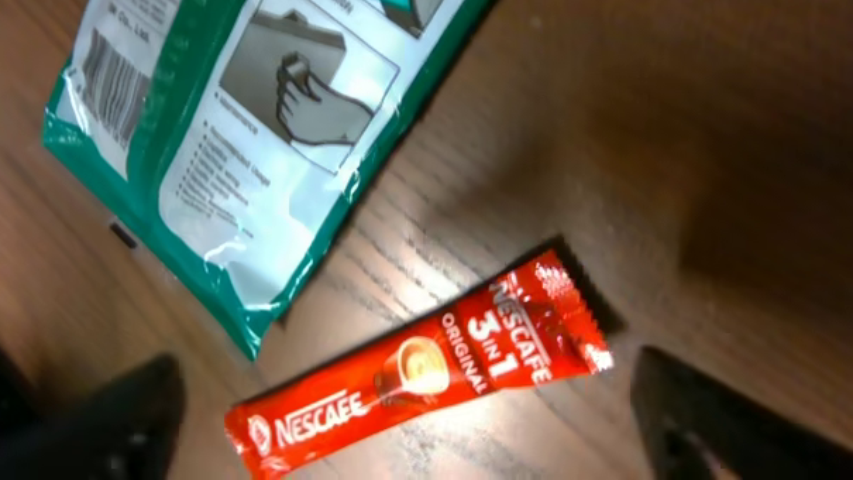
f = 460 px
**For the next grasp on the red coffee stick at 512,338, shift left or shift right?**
Right.

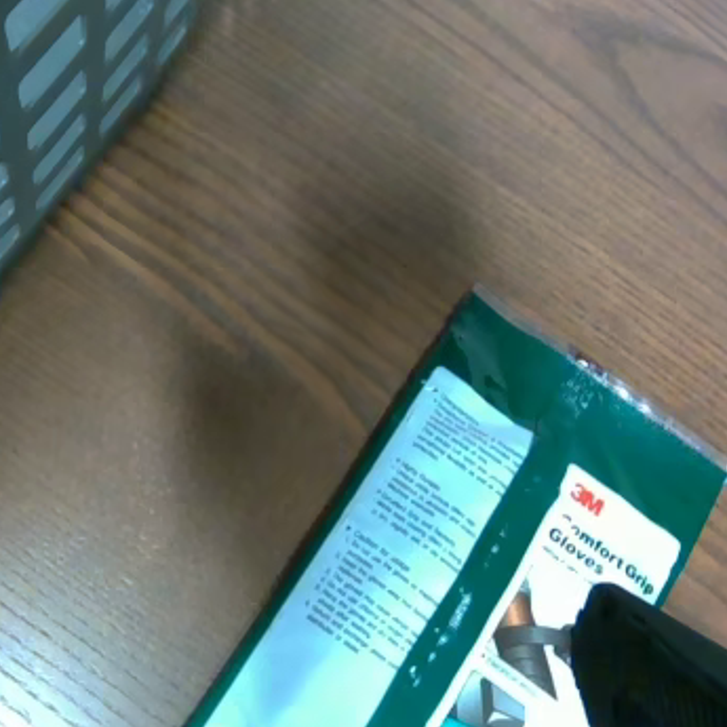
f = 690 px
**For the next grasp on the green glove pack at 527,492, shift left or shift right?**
Right.

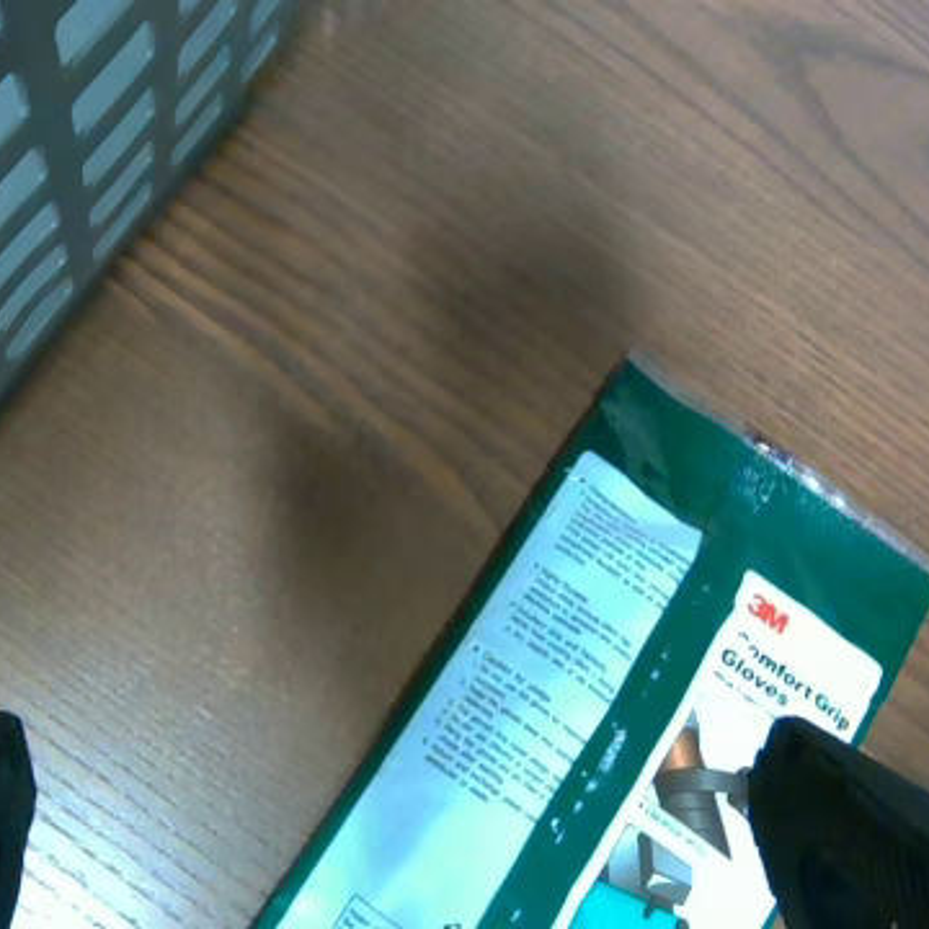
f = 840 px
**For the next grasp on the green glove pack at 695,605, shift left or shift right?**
Right.

